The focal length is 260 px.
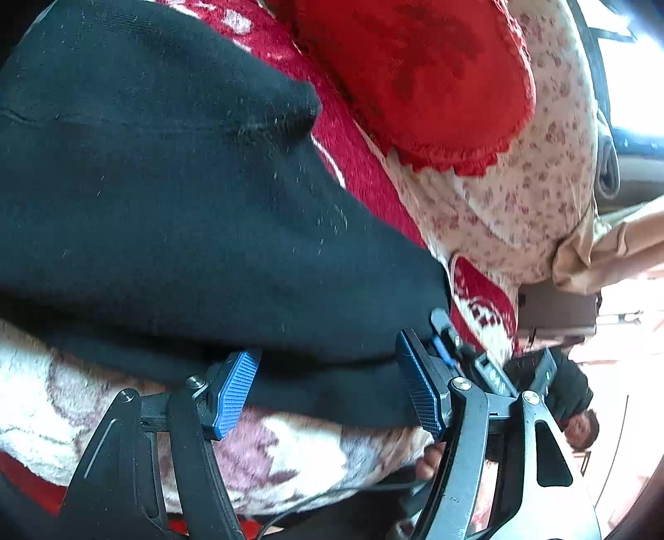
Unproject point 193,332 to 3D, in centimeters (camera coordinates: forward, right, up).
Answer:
(8.8, -5.3, -2.3)

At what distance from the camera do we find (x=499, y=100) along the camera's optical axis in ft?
0.72

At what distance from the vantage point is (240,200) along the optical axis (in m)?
0.10

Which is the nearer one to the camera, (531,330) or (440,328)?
(440,328)

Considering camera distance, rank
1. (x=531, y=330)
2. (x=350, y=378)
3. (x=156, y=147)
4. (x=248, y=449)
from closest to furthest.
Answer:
(x=156, y=147) < (x=248, y=449) < (x=350, y=378) < (x=531, y=330)

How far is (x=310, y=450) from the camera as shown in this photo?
0.16 metres

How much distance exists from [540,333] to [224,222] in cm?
148.5

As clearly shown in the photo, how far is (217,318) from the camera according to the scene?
0.09 m

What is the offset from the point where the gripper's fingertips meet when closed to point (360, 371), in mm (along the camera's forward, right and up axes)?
(46, 24, -37)

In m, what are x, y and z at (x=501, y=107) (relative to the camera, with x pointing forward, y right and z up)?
(0.228, 0.229, 0.218)

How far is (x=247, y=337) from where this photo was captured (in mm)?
101

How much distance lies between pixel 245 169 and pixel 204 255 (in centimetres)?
4.0

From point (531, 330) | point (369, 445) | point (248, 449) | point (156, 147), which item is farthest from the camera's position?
point (531, 330)

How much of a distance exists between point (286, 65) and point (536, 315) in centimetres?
132.1

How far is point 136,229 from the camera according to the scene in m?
0.07

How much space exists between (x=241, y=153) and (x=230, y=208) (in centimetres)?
2.4

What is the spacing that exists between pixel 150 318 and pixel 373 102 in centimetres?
31.3

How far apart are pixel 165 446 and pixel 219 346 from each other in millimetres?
63

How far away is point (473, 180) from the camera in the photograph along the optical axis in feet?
1.41

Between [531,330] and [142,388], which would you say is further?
[531,330]

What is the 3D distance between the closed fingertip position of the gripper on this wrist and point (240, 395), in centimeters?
5.6

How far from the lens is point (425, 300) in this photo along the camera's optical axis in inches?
8.90

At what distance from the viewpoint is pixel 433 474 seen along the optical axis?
0.567ft

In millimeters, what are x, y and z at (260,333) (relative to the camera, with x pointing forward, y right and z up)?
(105, -29, -26)

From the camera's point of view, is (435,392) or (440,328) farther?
(440,328)

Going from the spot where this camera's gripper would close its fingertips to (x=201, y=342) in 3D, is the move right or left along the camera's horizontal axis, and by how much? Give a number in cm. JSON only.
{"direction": "left", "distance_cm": 5.2}

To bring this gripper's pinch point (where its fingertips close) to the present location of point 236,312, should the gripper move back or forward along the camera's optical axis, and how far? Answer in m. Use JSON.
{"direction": "back", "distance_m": 0.033}
